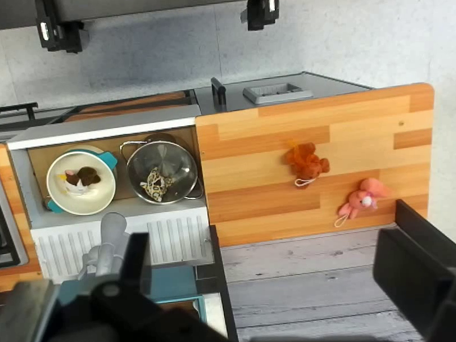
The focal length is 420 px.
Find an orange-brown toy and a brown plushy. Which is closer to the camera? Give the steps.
Orange-brown toy: pixel (305, 162), depth: about 67.0 cm
Brown plushy: pixel (88, 175), depth: about 78.4 cm
Comparison: 67.0 < 78.4
Closer: orange-brown toy
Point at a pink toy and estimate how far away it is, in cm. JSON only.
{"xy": [363, 198], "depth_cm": 70.9}
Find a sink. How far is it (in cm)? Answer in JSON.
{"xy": [105, 126], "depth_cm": 73.3}
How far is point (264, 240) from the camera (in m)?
0.759
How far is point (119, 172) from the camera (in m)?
0.796
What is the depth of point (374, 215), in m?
0.747
